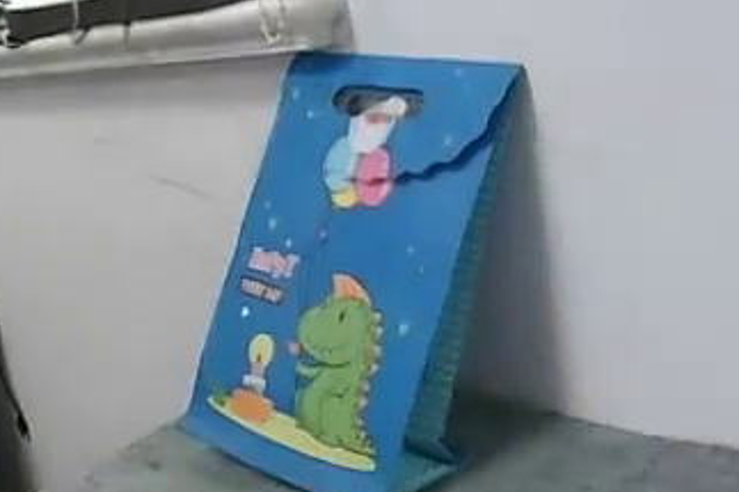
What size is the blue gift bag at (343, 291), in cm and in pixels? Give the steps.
Real span ≈ 24.4 cm
Endpoints: (311, 491), (382, 57)
Apparent span = √((382 − 311)² + (491 − 57)²) = 440 px
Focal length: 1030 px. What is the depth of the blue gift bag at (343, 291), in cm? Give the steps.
Distance = focal length × real span ÷ apparent span = 1030 × 24.4 ÷ 440 = 57.1 cm
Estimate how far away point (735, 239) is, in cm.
49.5
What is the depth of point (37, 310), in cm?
98.7
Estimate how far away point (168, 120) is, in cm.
73.8
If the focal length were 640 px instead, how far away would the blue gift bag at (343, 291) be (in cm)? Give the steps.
Distance = focal length × real span ÷ apparent span = 640 × 24.4 ÷ 440 = 35.5 cm
